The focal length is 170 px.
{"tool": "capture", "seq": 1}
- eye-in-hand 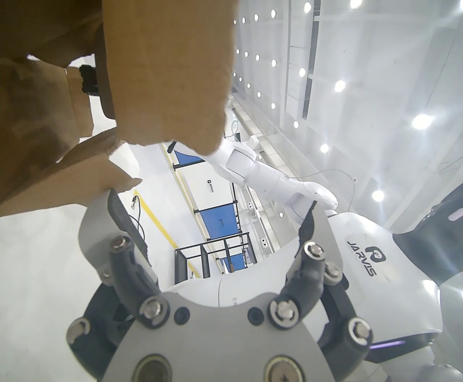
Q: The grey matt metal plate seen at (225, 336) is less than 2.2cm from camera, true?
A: Nope.
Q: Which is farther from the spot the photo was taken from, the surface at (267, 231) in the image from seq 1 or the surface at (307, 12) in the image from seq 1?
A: The surface at (267, 231) in the image from seq 1.
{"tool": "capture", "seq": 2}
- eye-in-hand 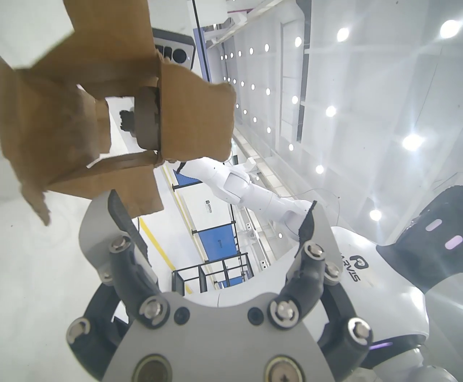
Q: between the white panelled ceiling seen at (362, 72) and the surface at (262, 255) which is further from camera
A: The surface at (262, 255).
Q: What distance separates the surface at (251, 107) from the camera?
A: 668cm.
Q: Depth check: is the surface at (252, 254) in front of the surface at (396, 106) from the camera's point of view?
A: Nope.
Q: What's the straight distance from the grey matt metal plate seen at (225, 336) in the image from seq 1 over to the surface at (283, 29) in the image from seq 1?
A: 626cm.
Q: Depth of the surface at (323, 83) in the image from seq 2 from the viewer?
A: 373cm.
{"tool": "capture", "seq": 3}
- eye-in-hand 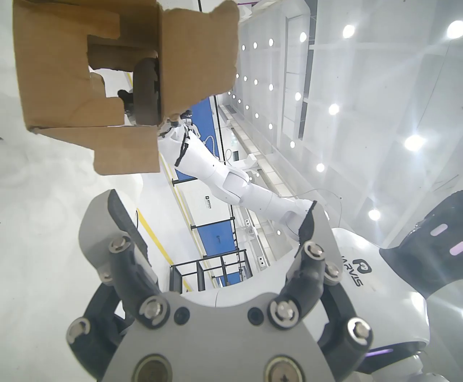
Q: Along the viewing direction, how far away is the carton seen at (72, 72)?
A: 10cm.
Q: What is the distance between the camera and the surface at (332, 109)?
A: 375cm.
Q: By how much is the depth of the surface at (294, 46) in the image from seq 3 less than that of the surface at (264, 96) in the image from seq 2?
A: 164cm.
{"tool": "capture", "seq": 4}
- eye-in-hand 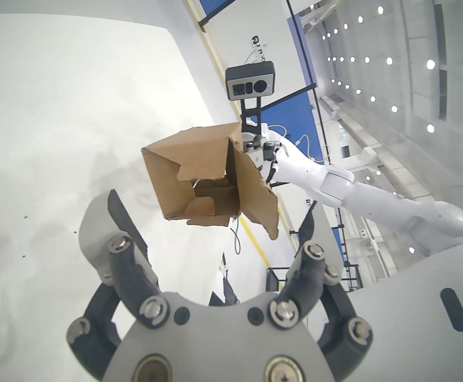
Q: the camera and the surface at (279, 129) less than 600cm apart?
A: Yep.
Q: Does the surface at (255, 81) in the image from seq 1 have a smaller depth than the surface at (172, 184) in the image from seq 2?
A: Nope.
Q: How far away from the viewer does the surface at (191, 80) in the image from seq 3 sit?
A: 9cm.
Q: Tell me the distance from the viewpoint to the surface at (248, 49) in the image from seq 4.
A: 231cm.
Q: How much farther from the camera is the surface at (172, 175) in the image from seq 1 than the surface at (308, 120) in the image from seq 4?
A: 67cm.
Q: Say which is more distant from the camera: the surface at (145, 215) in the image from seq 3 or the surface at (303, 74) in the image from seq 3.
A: The surface at (303, 74) in the image from seq 3.
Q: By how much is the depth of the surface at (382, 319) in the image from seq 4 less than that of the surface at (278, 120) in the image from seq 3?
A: 526cm.
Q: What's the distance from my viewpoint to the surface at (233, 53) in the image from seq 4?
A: 239cm.
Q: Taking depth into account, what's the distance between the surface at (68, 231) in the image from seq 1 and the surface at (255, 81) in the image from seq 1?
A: 745cm.
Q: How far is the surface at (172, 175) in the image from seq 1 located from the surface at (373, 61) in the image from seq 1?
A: 411cm.
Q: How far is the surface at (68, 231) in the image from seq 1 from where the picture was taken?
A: 27cm.
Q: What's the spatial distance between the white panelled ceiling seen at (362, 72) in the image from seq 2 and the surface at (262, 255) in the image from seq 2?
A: 494cm.
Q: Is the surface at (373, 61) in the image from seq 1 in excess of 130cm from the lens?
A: Yep.
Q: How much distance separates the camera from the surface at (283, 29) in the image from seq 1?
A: 424cm.
